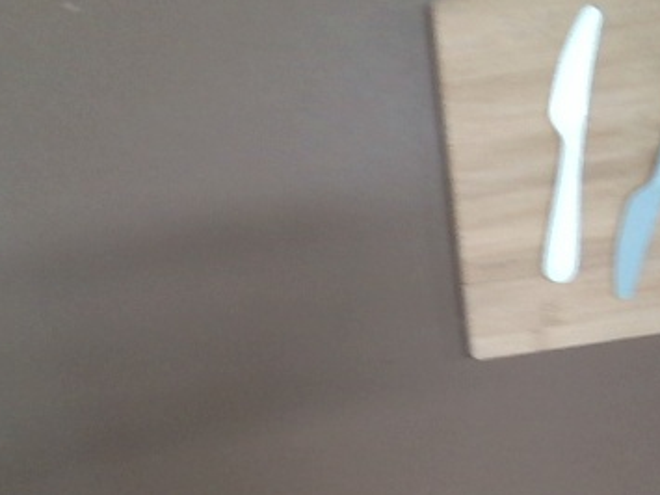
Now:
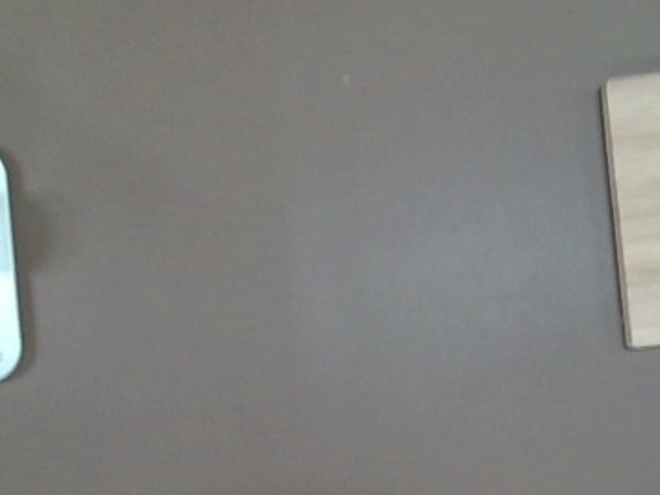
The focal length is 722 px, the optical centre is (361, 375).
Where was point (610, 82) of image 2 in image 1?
[442, 3]
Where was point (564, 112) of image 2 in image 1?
[381, 47]
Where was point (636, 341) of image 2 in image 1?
[480, 352]
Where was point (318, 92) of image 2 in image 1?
[36, 29]
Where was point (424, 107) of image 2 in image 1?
[187, 46]
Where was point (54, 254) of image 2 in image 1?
out of view
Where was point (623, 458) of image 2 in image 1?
[466, 483]
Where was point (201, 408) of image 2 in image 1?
out of view
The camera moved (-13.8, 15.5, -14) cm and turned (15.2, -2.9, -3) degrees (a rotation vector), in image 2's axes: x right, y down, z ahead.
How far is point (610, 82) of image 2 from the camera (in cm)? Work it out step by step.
Same point in image 1: (442, 3)
Lens distortion: small
Corrected for the turn = (442, 3) rotated by (-15.2, 2.9, 3) degrees = (483, 224)
Disparity in y = 224 - 82 = 142 px
Pixels from centre = 224 - 375 = -151 px
Depth = (focal length * move down - pixels from centre * move ahead) / disparity = (722 * 15.5 - (-151) * (-14)) / 142 = (11191 - 2114) / 142 = 9077 / 142 = 63.9 cm
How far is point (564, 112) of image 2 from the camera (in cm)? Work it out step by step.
Same point in image 1: (381, 47)
Lens distortion: small
Corrected for the turn = (381, 47) rotated by (-15.2, 2.9, 3) degrees = (426, 259)
Disparity in y = 259 - 112 = 147 px
Pixels from centre = 259 - 375 = -116 px
Depth = (focal length * move down - pixels from centre * move ahead) / disparity = (722 * 15.5 - (-116) * (-14)) / 147 = (11191 - 1624) / 147 = 9567 / 147 = 65.1 cm
